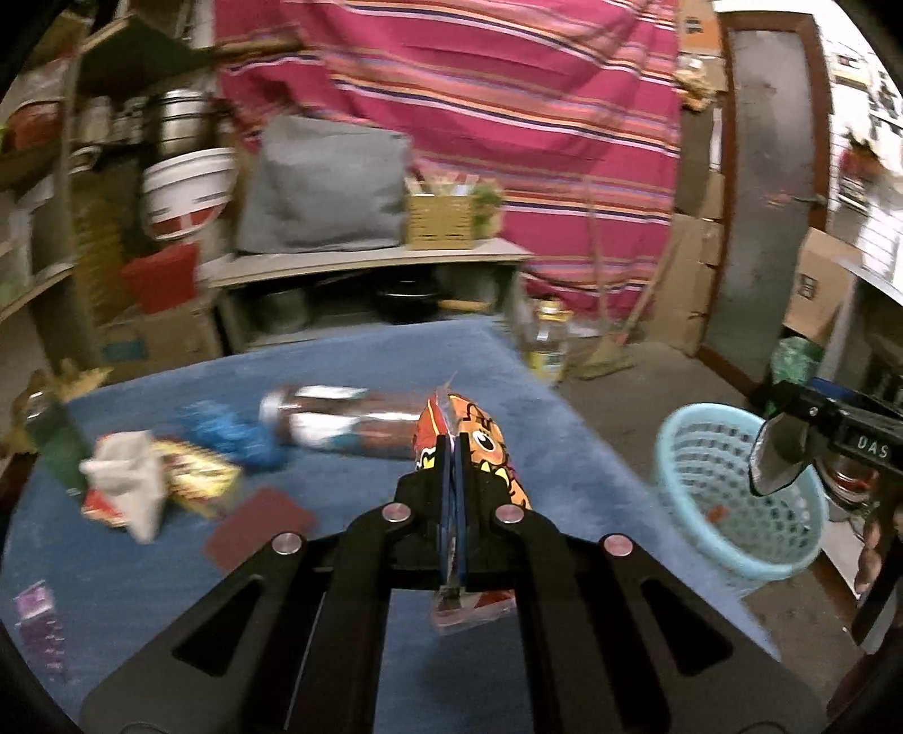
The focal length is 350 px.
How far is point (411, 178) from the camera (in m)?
0.762
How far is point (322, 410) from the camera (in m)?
0.281
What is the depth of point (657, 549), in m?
0.197
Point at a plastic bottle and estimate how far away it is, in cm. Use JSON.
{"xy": [339, 424], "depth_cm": 27.7}
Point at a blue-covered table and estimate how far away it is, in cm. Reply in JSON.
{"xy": [350, 362], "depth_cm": 42.0}
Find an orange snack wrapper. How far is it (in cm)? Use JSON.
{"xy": [491, 446], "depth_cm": 14.0}
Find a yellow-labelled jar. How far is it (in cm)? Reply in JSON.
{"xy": [545, 345], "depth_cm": 116.9}
